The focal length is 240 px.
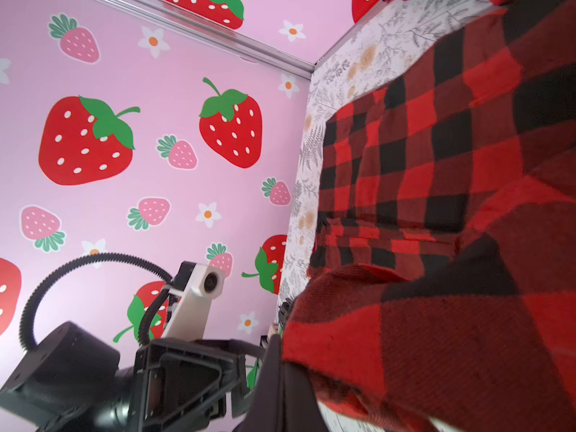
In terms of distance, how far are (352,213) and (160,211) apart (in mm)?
462

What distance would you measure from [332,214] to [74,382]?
376mm

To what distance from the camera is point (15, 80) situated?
1.542 ft

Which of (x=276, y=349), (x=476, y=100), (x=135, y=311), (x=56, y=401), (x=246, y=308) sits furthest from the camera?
(x=246, y=308)

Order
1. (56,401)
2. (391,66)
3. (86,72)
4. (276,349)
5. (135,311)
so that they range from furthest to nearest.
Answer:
(135,311) → (86,72) → (391,66) → (56,401) → (276,349)

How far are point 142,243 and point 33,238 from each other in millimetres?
202

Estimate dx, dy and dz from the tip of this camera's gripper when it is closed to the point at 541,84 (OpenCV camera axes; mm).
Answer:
(195, -142, 89)

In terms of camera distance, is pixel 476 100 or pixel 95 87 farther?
pixel 95 87

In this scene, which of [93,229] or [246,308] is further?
[246,308]

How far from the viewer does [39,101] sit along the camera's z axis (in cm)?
48.7

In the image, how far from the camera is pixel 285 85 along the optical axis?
2.205 ft

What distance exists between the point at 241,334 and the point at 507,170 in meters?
0.683

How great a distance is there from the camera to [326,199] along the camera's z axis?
0.462 meters

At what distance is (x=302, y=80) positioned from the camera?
2.260 feet

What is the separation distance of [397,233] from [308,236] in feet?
0.871

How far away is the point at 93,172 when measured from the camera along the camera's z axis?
533 mm

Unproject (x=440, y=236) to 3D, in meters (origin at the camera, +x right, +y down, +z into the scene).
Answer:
(0.148, 0.019, 0.239)

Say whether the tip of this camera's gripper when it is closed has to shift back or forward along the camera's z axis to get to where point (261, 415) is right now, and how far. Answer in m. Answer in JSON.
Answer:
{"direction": "back", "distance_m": 0.036}

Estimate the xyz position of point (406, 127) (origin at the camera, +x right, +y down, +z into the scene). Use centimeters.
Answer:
(14.8, -10.4, 30.4)

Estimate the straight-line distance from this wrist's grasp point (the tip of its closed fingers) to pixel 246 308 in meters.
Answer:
0.642

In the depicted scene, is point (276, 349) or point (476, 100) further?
point (476, 100)

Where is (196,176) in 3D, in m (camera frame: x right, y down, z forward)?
(-0.234, -0.094, 0.611)

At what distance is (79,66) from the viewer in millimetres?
505

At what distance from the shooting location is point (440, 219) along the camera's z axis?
248 mm

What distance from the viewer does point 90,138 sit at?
20.65 inches

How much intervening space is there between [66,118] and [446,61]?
68.7 cm

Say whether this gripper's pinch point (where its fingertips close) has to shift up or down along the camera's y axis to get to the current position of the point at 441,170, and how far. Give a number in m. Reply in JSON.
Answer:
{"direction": "up", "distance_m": 0.094}
